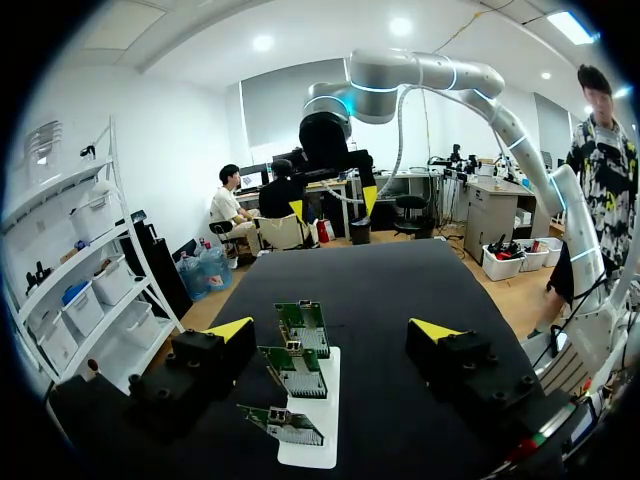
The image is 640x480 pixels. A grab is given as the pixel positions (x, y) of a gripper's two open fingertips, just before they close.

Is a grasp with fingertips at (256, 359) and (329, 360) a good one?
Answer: Yes

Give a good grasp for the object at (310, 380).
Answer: [[260, 362], [324, 359]]

